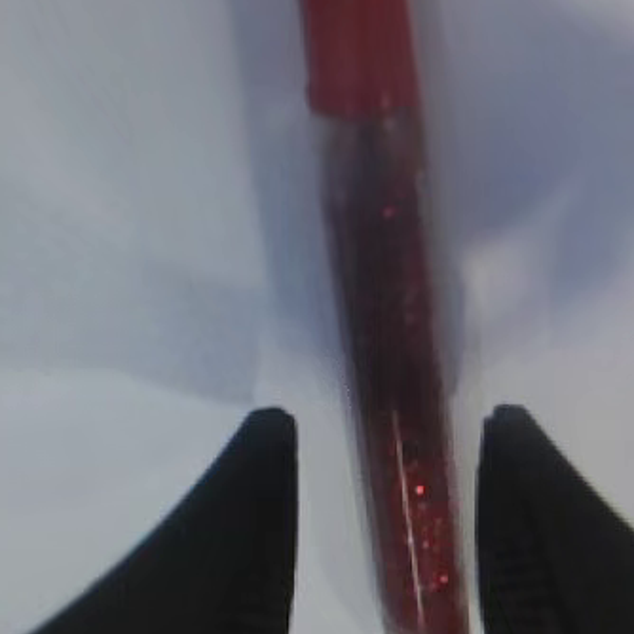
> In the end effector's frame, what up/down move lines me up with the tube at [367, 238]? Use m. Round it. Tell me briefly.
You'd move 0.03m up.
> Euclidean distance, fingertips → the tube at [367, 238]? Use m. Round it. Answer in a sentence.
The tube at [367, 238] is located 0.03m from the end effector's fingertips.
